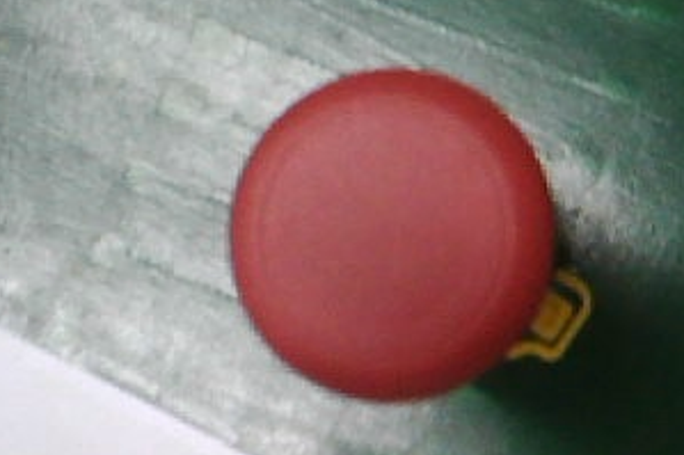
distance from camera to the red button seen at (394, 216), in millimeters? 108 mm
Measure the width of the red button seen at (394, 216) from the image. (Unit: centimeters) 3.2 cm
